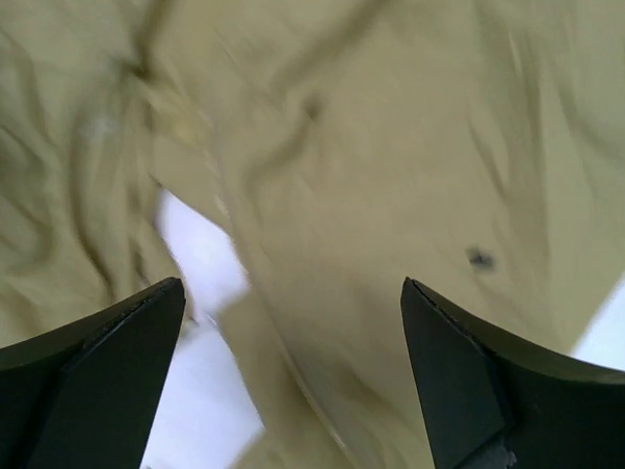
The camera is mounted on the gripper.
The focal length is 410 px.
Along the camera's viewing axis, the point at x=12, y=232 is 11.7 inches out.
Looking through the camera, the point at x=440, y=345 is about 4.2 inches away.
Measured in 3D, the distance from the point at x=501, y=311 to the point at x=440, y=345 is 6.5 inches.
